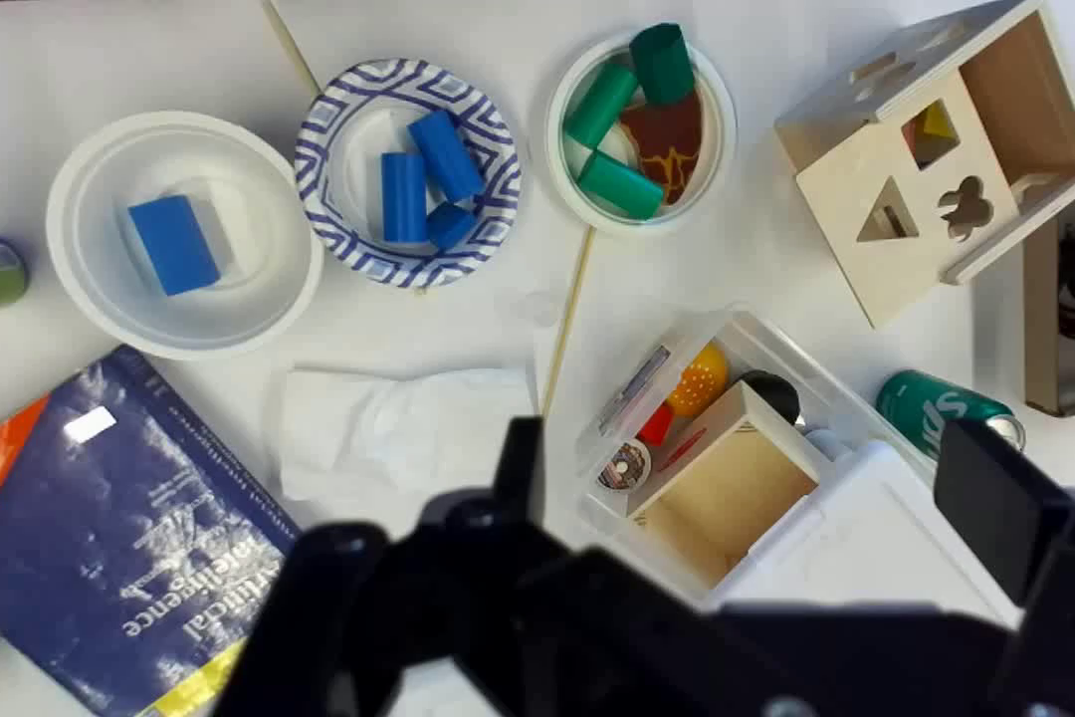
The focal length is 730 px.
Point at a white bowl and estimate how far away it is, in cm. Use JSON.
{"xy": [156, 155], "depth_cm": 48.6}
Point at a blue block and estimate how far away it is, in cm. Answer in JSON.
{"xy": [187, 272], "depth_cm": 48.7}
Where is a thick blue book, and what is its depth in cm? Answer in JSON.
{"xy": [125, 531], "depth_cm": 51.3}
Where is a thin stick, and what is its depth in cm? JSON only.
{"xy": [581, 262], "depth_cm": 59.1}
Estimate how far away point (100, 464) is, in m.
0.499
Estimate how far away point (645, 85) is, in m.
0.551
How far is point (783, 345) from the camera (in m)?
0.587
